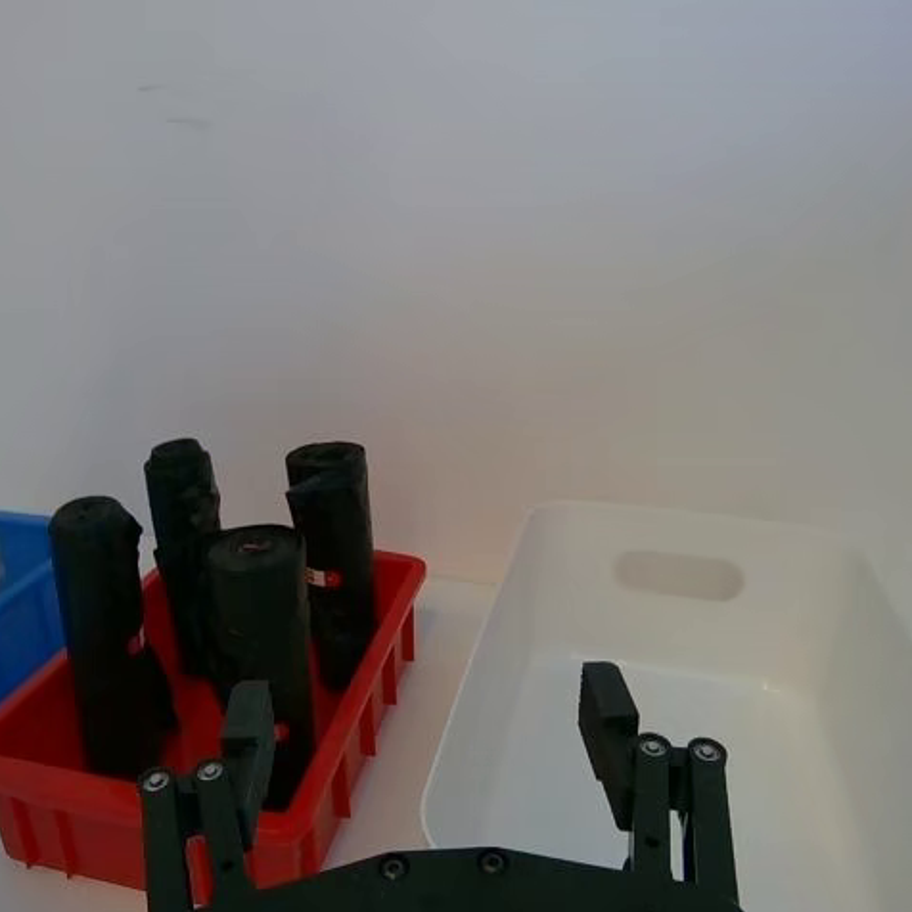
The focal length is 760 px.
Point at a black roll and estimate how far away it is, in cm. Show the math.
Pixel: (125, 704)
Edge pixels: (68, 645), (143, 632)
Apparent size = sqrt((143 - 68)^2 + (645 - 632)^2) = 76 px
Physical size: about 3.7 cm
Distance from the camera = focal length * physical size / apparent size = 760 * 3.7 / 76 = 37.0 cm
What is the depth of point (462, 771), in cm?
33.6
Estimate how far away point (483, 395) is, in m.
0.562
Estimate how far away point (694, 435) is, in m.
0.529
